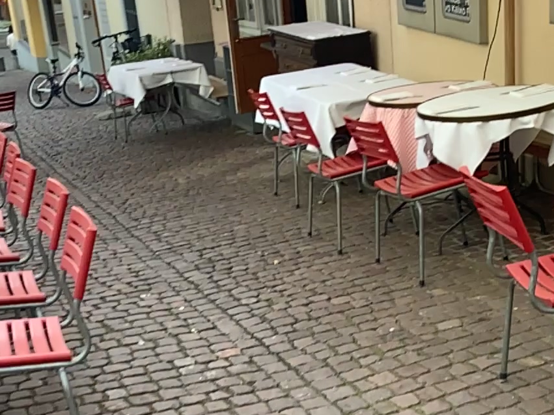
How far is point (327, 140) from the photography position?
497cm

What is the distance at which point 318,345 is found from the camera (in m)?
4.04

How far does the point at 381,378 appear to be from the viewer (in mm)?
3616

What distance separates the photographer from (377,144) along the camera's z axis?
4762 mm

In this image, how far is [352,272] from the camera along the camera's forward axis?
497 centimetres
